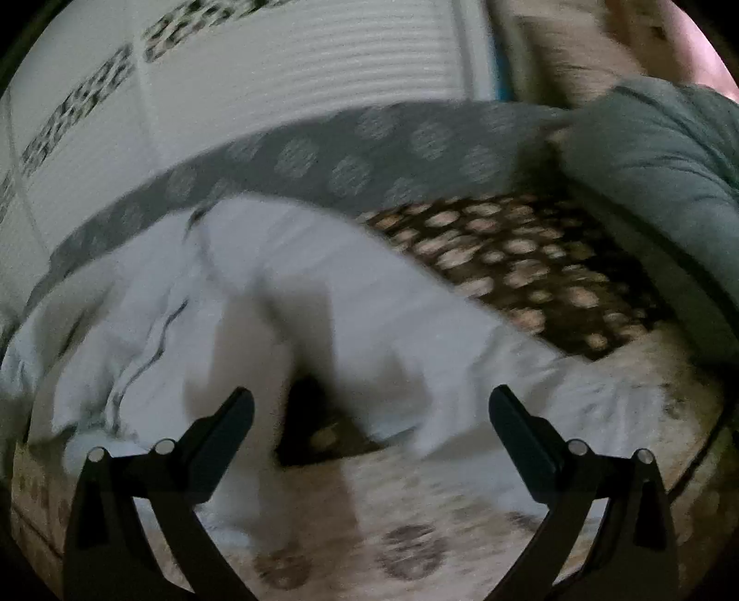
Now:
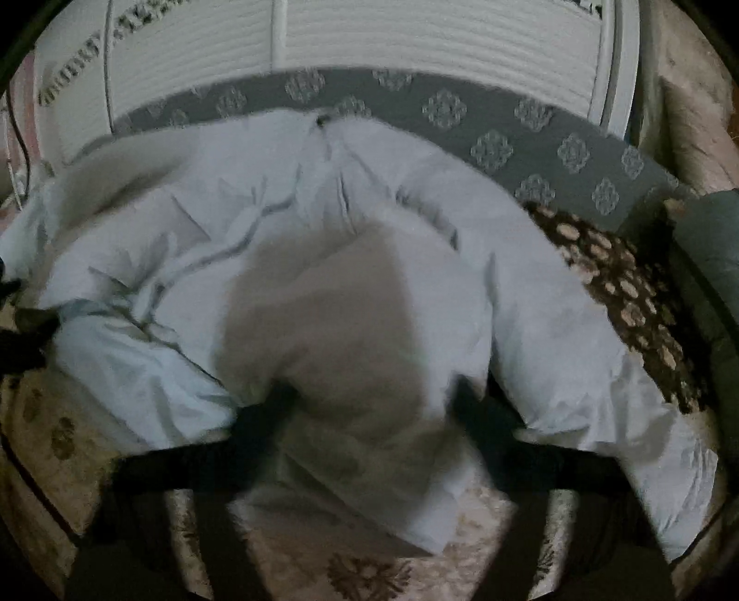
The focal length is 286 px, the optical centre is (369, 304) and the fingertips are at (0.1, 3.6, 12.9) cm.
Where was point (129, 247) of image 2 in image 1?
[88, 380]
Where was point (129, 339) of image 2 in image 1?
[107, 443]
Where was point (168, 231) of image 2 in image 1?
[110, 358]
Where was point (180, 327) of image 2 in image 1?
[134, 422]
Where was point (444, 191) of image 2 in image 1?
[281, 253]
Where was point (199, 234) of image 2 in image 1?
[131, 352]
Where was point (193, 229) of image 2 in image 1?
[126, 350]
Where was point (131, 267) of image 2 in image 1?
[93, 395]
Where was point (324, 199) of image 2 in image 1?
[200, 296]
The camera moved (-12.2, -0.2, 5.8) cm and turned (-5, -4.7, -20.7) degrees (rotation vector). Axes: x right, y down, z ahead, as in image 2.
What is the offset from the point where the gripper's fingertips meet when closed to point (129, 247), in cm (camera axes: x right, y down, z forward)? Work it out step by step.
Same point in image 1: (88, 380)
Lens distortion: too large to triangulate
Depth by eye ≈ 17.4 cm
Right of the camera ≈ -20.5 cm
Down from the camera ≈ -4.9 cm
From the fingertips = (right, down, depth) − fingertips = (-20.5, -4.9, 17.4) − (0.1, 3.6, 12.9) = (-20.6, -8.5, 4.5) cm
If I closed now, would that point be between the fingertips? no
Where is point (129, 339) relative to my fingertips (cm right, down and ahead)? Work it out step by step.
Same point in image 1: (107, 443)
Lens distortion: too large to triangulate
Depth by eye ≈ 16.6 cm
Right of the camera ≈ -19.2 cm
Down from the camera ≈ 2.7 cm
From the fingertips = (right, down, depth) − fingertips = (-19.2, 2.7, 16.6) − (0.1, 3.6, 12.9) = (-19.3, -0.9, 3.7) cm
If I closed now, would that point be between the fingertips? no
